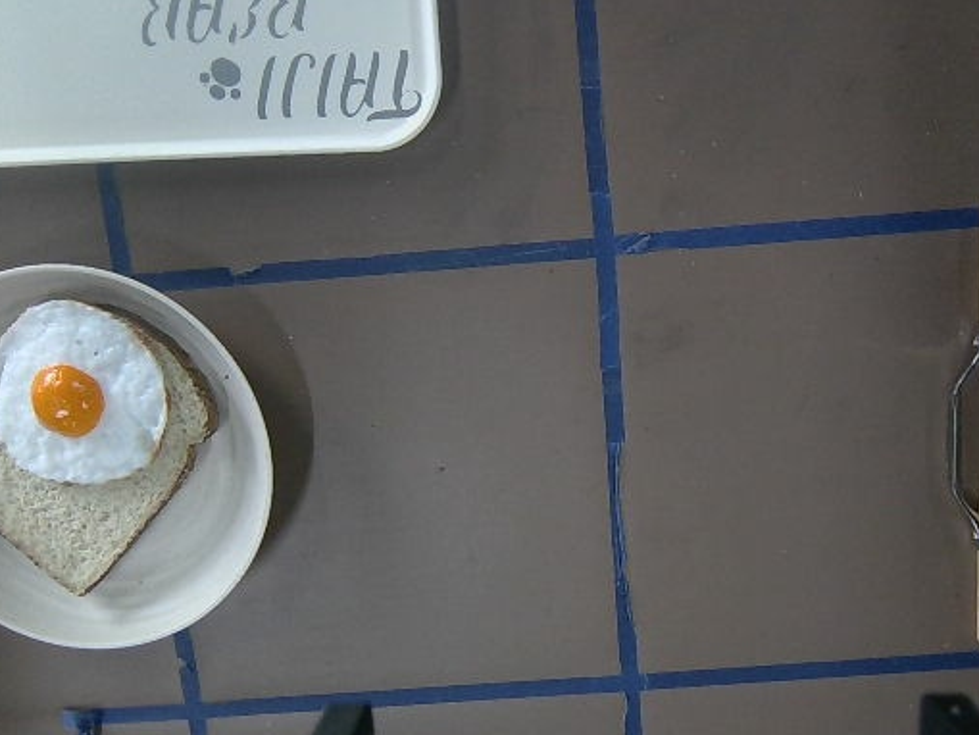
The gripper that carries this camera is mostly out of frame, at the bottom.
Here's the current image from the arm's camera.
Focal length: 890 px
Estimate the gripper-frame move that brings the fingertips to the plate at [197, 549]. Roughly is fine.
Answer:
21 cm left, then 6 cm down, then 31 cm forward
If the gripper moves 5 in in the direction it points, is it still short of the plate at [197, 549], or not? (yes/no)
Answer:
yes
